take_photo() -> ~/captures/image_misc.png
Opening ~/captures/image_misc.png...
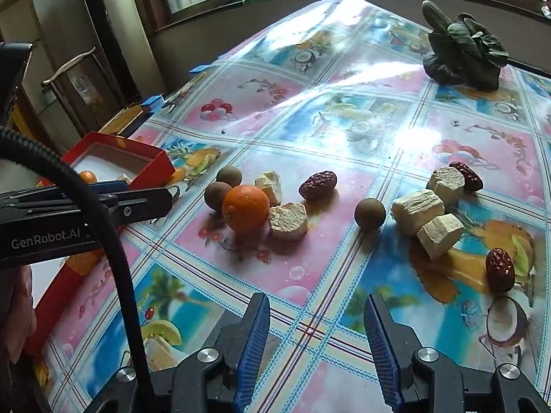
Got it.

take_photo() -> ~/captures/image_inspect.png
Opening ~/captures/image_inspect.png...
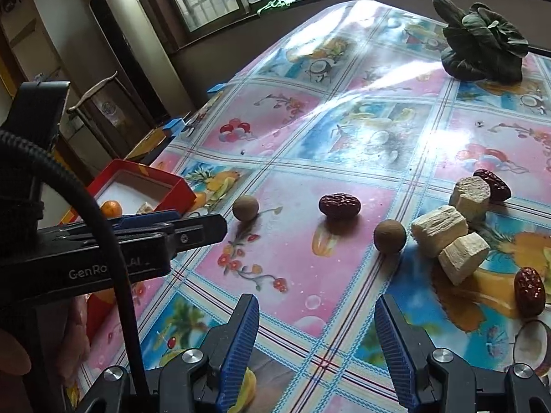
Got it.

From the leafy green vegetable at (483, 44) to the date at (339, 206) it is 0.317 m.
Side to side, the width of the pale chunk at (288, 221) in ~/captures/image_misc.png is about 0.027 m.
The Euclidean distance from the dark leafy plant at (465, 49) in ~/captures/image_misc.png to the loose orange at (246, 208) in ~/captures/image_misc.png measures 0.373 m.
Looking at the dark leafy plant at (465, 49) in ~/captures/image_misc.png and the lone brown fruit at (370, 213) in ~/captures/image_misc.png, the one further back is the dark leafy plant.
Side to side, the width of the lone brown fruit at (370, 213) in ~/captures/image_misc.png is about 0.021 m.
